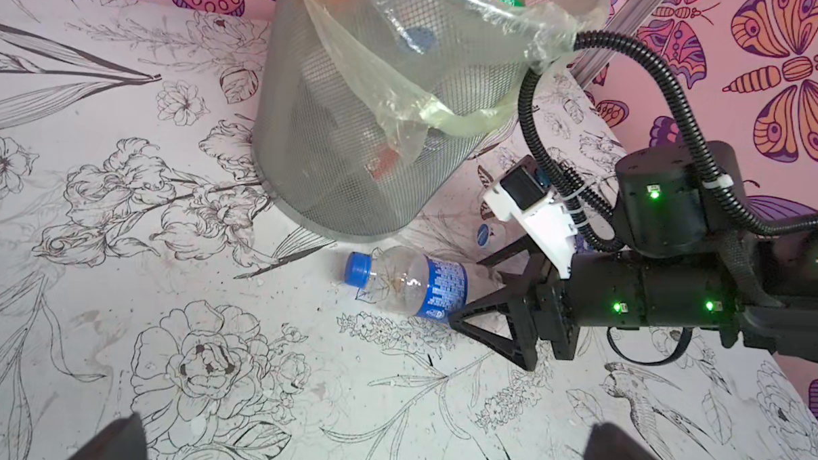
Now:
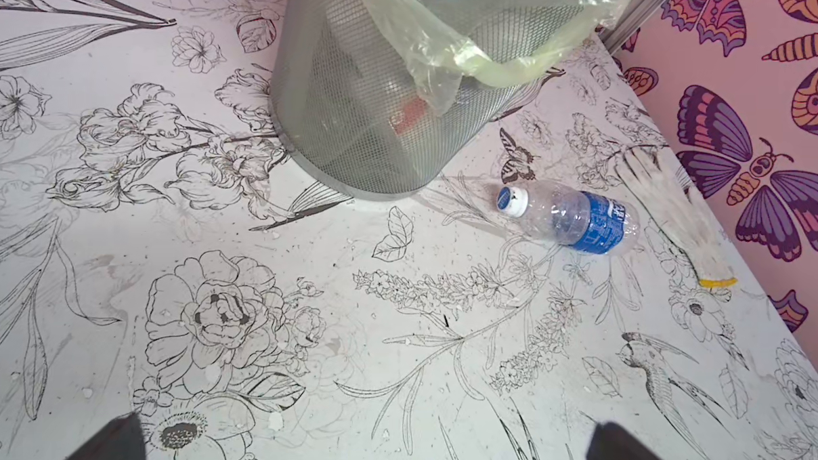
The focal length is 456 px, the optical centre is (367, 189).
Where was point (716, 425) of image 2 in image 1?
[702, 452]
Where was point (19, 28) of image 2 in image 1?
[8, 91]
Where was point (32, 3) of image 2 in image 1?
[20, 65]
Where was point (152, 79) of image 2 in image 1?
[138, 134]
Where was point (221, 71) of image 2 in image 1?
[204, 123]
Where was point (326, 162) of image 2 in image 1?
[308, 208]
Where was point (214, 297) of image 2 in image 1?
[200, 348]
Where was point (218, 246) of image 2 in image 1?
[203, 296]
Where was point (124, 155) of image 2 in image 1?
[110, 210]
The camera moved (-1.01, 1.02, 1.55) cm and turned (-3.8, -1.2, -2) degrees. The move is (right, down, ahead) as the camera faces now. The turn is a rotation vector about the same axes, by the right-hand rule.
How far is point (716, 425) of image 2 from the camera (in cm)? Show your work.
Match in image 1: (702, 452)
Lens distortion: small, but non-square pixels can throw off triangulation
Depth ≈ 48.6 cm
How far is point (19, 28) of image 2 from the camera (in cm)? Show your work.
Match in image 1: (8, 91)
Lens distortion: small, but non-square pixels can throw off triangulation
Depth ≈ 42.8 cm
